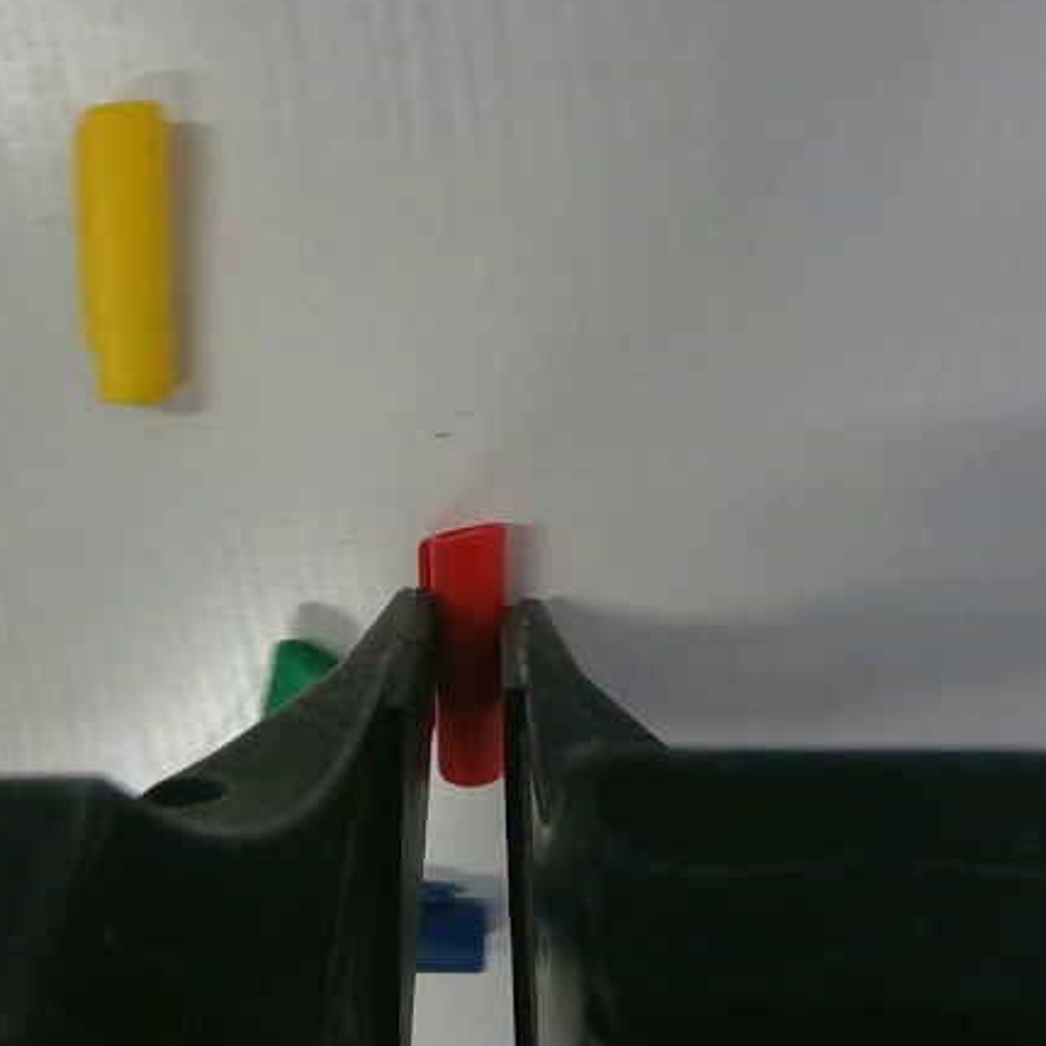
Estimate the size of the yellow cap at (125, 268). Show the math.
True span ≈ 4.1 cm
Opposite edges: (119, 103), (130, 402)
Span in pixels = √((130 - 119)² + (402 - 103)²) = 299 px
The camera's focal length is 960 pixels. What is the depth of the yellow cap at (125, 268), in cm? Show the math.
Distance from the camera = focal length · true span / span in pixels = 960 · 4.1 / 299 = 13.2 cm
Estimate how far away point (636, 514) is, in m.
0.149
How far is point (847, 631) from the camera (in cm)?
15.3
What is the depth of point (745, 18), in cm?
13.1
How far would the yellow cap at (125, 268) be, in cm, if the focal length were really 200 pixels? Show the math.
Distance from the camera = focal length · true span / span in pixels = 200 · 4.1 / 299 = 2.7 cm
